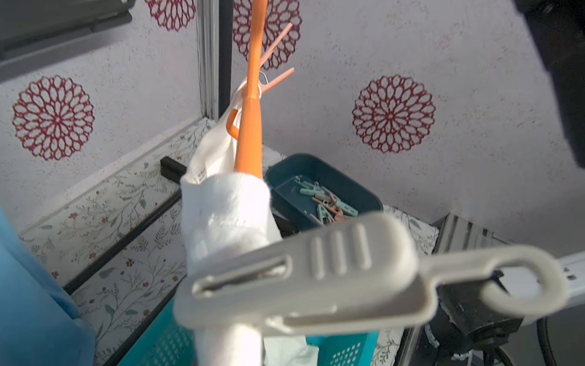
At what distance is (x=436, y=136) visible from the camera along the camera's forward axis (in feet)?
2.362

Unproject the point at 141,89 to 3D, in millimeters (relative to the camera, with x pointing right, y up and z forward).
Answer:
(-377, 219, 689)

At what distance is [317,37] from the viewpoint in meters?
0.726

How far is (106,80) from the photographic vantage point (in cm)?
59.5

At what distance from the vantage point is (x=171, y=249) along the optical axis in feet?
1.808

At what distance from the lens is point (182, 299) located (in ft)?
0.224

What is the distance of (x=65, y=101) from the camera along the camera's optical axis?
52.8cm

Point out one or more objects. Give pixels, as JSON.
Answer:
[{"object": "white cloth", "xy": [229, 221]}, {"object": "hanger", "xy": [250, 107]}, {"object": "whitish clothespin", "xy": [311, 279]}]

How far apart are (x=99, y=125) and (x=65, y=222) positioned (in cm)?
22.0

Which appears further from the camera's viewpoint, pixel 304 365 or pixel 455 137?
pixel 455 137

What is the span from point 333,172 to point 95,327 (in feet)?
1.929

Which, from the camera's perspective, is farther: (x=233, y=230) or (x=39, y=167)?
(x=39, y=167)

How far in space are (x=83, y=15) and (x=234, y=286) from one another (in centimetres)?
57.2

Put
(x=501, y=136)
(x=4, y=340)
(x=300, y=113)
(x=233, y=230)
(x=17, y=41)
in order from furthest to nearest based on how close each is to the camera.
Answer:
(x=300, y=113)
(x=501, y=136)
(x=17, y=41)
(x=4, y=340)
(x=233, y=230)

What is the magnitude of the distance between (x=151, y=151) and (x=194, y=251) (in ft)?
2.527

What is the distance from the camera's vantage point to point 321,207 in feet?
2.353

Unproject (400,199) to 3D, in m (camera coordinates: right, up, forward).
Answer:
(0.270, -0.044, 0.832)

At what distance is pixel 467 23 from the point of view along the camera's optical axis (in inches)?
23.79
